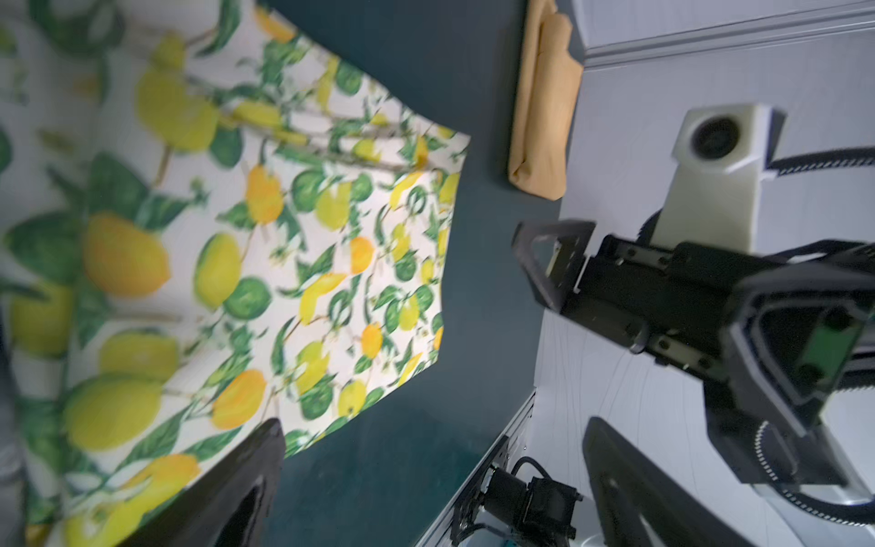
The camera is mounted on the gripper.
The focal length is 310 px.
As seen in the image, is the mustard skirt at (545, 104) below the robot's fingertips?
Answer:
No.
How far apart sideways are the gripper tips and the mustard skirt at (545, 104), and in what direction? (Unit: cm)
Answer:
Right: 13.9 cm.
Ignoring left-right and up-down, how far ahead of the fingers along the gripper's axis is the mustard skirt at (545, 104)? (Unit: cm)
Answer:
35.0 cm.
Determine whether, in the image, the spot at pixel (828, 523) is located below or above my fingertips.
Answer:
Below.
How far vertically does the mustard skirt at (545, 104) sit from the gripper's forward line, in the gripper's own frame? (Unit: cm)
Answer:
Up: 8.7 cm.
